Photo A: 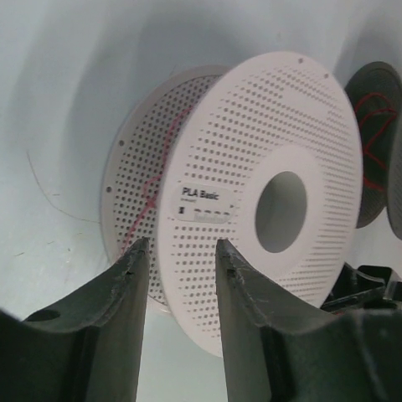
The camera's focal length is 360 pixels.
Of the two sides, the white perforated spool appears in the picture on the right.
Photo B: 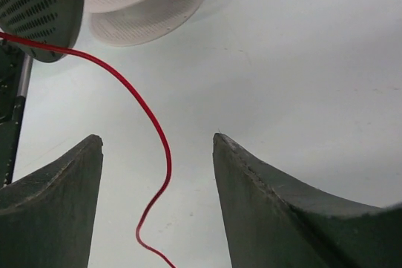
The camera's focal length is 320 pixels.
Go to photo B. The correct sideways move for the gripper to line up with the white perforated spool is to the left.
